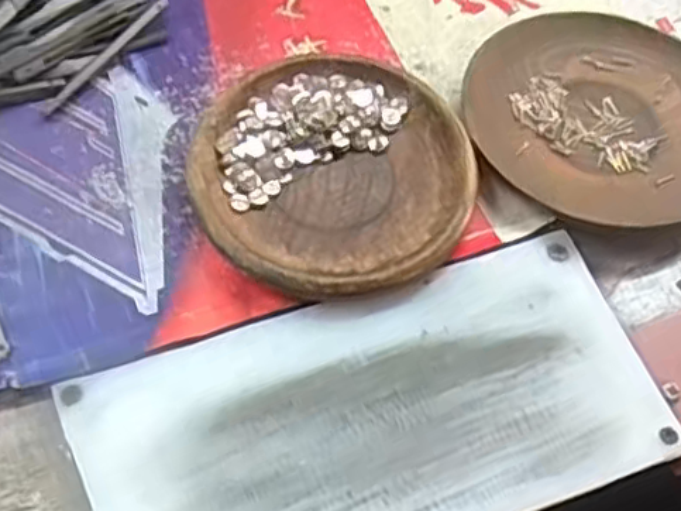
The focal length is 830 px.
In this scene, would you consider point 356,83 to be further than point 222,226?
Yes

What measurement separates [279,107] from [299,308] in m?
0.089

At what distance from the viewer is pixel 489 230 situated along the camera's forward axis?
33.5cm

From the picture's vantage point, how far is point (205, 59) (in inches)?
14.84

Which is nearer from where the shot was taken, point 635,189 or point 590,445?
point 590,445

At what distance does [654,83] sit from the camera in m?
0.374

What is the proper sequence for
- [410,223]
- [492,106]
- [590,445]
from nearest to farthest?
1. [590,445]
2. [410,223]
3. [492,106]

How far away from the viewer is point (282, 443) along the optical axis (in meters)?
0.279

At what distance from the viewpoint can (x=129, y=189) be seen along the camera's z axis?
0.337m

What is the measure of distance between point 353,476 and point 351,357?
0.042 meters

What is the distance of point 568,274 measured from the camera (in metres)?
0.321

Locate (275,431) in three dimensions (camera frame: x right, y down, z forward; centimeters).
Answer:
(-2.2, 5.9, 28.1)

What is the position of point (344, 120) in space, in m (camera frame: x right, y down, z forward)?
(0.002, -0.056, 0.347)

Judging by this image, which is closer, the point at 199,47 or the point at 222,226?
the point at 222,226

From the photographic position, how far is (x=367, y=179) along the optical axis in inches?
13.36

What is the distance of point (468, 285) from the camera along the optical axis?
0.317 m

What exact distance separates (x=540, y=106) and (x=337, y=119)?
0.091 metres

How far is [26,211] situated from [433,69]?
186 mm

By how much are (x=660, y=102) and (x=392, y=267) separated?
0.155 metres

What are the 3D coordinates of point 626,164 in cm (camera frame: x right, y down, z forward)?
(12.0, -3.8, 35.1)

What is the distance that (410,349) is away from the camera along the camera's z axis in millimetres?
300

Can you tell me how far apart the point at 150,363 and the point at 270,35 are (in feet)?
0.564

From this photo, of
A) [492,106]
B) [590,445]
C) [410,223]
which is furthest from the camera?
[492,106]
